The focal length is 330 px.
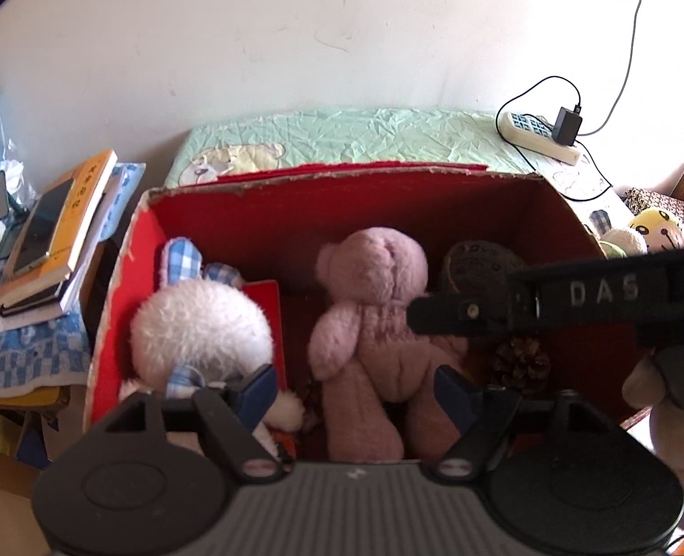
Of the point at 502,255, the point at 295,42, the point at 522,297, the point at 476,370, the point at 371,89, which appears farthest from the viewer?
the point at 371,89

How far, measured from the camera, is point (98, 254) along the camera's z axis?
363 mm

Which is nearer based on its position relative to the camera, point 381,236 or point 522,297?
point 522,297

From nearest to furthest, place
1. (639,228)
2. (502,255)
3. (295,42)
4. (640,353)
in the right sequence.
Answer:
(640,353) → (502,255) → (639,228) → (295,42)

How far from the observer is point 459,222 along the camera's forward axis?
0.827ft

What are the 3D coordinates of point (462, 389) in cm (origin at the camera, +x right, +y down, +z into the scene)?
(4.2, 3.9, 10.8)

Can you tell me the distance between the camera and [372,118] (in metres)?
0.547

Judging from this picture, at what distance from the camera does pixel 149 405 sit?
81 millimetres

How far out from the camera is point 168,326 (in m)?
0.139

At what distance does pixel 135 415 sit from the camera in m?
0.079

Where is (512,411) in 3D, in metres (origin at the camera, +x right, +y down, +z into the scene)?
(0.047, 0.037, 0.079)

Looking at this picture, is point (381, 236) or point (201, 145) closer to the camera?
point (381, 236)

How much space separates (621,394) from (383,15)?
0.605 meters

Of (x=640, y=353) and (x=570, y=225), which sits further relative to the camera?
(x=570, y=225)

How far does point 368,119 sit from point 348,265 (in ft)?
1.464

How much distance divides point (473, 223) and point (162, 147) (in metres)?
0.587

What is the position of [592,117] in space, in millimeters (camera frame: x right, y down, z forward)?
(643, -429, 614)

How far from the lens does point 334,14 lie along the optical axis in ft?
1.399

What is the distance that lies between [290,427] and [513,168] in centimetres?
50.1

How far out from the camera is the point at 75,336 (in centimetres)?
27.4

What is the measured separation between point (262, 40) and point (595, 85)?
2.478 feet

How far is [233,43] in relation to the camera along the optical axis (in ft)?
1.431

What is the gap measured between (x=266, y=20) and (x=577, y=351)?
601 mm
